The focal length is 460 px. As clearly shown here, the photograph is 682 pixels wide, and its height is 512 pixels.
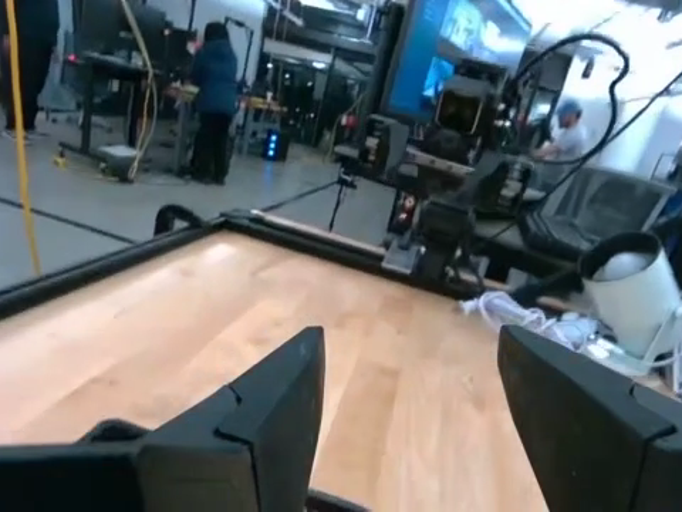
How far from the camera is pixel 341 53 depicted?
16.136 feet

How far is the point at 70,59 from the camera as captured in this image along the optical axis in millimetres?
3953

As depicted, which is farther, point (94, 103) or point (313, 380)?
point (94, 103)

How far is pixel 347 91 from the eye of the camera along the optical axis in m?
5.059

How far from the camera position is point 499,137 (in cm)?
48.0

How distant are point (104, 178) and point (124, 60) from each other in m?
1.004

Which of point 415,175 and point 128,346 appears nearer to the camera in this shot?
point 128,346

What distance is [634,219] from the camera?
173.6 centimetres

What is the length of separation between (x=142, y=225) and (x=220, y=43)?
1.754m

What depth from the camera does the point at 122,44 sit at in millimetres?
3916

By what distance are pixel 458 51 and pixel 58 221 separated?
2.703 m

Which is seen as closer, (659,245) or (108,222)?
(659,245)

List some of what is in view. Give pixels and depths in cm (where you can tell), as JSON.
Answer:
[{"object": "cable", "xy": [549, 320]}, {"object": "white lamp", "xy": [634, 292], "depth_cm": 57.8}]

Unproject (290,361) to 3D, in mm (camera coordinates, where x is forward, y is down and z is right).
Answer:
(86, 20, -9)

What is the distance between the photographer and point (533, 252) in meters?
0.967

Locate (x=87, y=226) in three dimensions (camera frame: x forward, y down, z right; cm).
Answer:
(295.0, -18.1, -157.4)

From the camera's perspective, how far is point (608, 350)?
0.656m

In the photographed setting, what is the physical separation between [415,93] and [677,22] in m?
3.567
